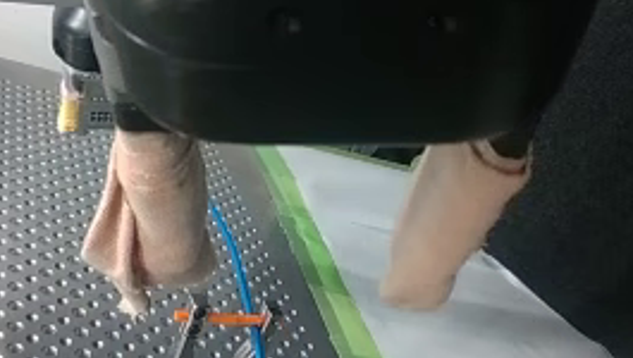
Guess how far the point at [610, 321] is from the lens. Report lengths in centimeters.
Maybe 78.3 cm.

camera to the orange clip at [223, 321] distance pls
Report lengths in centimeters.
23.8 cm from the camera.

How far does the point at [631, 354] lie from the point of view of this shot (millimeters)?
It's roughly 752 mm from the lens.

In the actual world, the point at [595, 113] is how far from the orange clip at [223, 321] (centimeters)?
Around 67.4 cm, point to point.

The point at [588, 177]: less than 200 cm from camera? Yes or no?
Yes.

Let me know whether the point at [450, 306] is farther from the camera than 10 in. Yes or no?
Yes.

